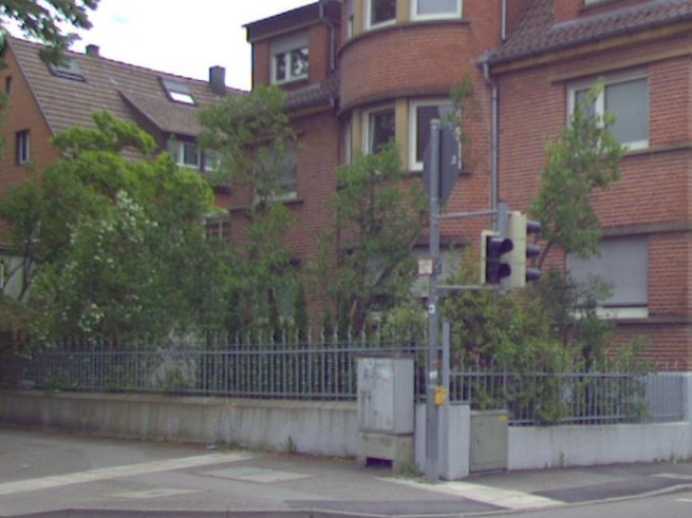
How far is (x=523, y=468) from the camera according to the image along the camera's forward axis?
13598 millimetres

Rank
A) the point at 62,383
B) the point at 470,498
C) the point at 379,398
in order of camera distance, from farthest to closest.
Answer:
the point at 62,383 > the point at 379,398 > the point at 470,498

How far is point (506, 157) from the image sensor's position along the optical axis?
1998 centimetres

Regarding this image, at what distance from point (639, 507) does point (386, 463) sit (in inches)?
123

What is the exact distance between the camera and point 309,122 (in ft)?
80.1

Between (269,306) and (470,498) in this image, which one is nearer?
(470,498)

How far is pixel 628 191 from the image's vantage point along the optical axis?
1790 cm

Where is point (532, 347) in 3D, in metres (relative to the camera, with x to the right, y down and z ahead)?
(2.62, 1.20, 14.49)

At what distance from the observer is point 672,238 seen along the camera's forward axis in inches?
678

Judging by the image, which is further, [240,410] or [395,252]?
[395,252]

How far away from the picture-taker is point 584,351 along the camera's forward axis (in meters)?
18.4

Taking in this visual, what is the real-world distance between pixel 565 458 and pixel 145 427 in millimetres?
7217

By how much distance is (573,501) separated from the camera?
11.9m

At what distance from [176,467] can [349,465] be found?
2.53m

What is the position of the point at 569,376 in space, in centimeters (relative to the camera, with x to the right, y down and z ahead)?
(310, 156, 1420)

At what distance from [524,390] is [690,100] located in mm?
6349

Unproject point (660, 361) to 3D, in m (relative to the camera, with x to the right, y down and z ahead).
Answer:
(5.31, 1.66, 17.23)

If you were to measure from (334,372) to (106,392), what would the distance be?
715 centimetres

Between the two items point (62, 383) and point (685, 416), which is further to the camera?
point (62, 383)

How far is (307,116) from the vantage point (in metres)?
24.3

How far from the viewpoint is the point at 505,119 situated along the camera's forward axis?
791 inches

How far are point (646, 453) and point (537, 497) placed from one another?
4.17m

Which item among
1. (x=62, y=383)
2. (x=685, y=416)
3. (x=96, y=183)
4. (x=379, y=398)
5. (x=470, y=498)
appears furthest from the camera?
(x=96, y=183)
